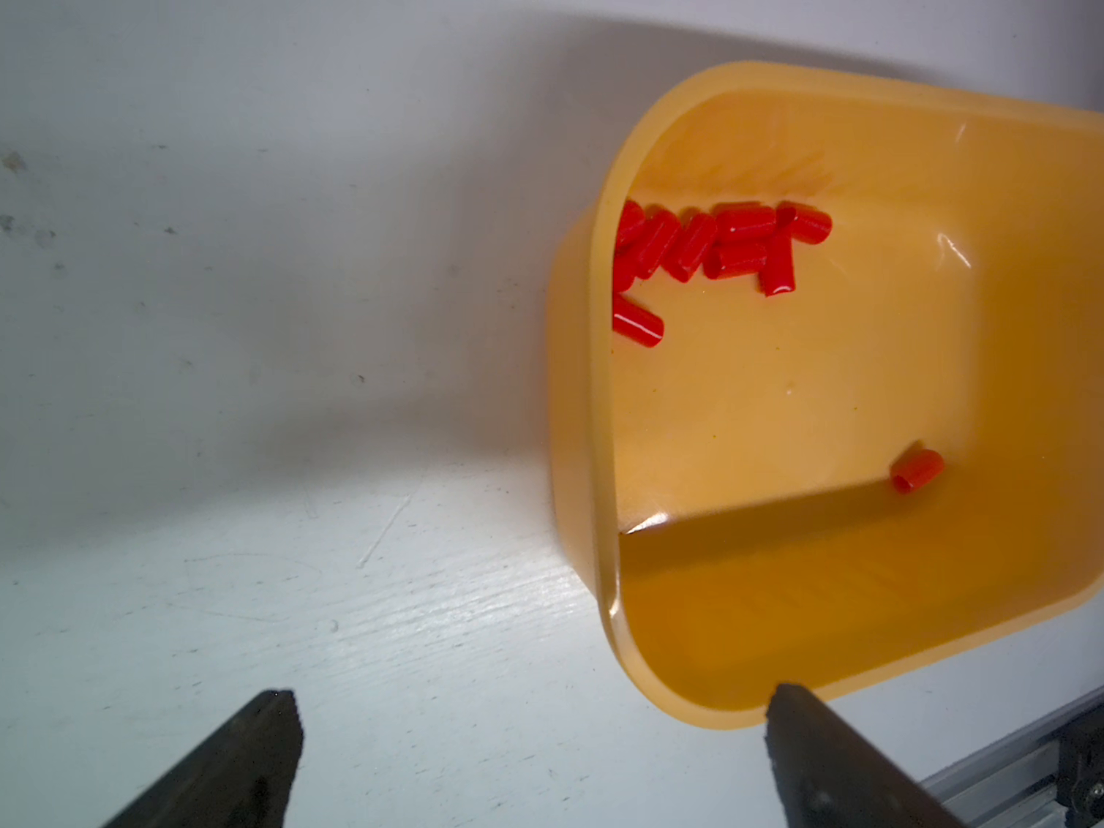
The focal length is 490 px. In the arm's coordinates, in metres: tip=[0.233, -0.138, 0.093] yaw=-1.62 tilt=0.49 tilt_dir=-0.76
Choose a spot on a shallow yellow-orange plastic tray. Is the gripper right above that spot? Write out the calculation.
Shallow yellow-orange plastic tray: pixel (1058, 381)
Where the gripper would land: (458, 561)
Error right in the picture ≈ 0.257 m
Error up in the picture ≈ 0.057 m
Picture right, in the arm's axes = (cos(yaw), sin(yaw)) = (cos(-1.62), sin(-1.62)) = (-0.049, -0.999)
Picture up, in the arm's axes = (-sin(yaw), cos(yaw)) = (0.999, -0.049)
Move = error right × picture right + error up × picture up = 0.257 × (-0.049, -0.999) + 0.057 × (0.999, -0.049) = (0.044, -0.260) m
Goal = tip + move = (0.233, -0.138) + (0.044, -0.260) = (0.277, -0.398) m
Distance to move = √(0.044² + (-0.260)²) = 0.264 m
Lined up (within 0.02 m)? 0.264 ≥ 0.02, so no
